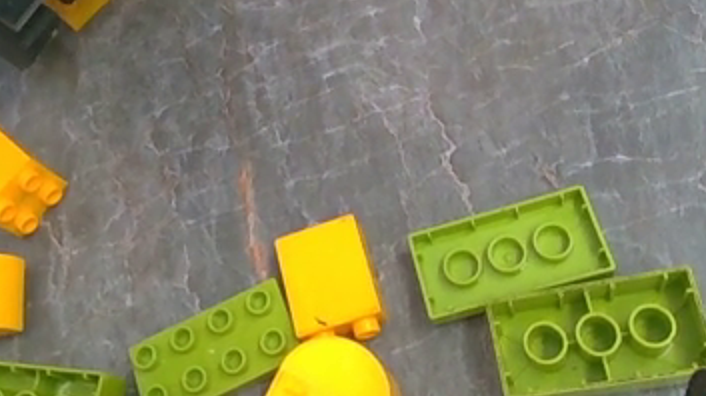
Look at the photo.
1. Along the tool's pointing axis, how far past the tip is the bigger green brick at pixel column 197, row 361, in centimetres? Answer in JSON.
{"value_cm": 15.0}
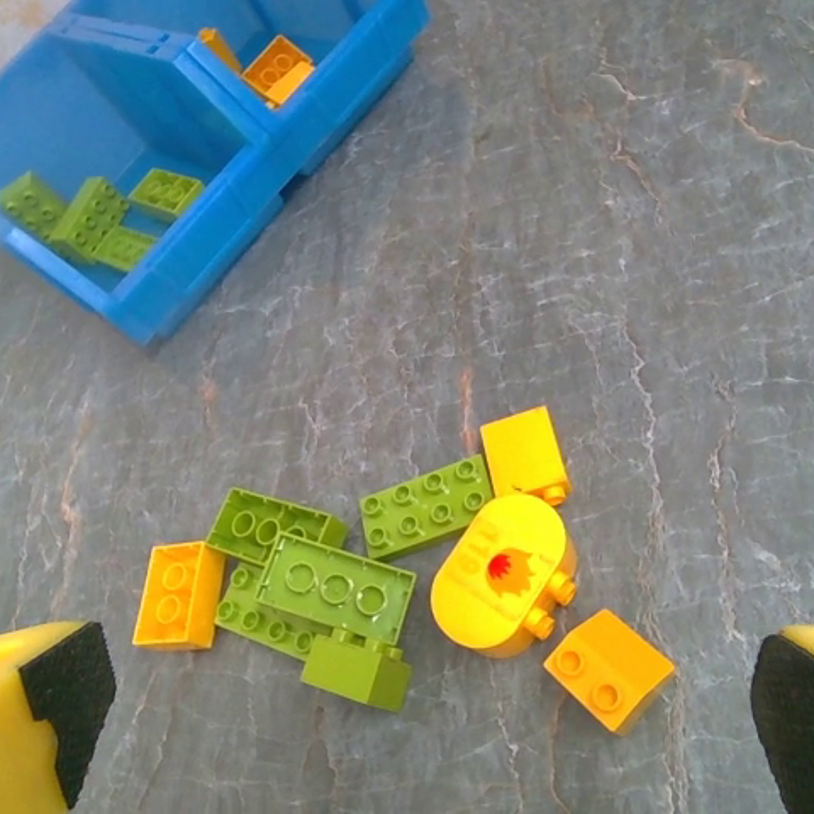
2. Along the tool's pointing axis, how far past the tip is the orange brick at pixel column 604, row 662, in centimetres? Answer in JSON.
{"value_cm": 10.0}
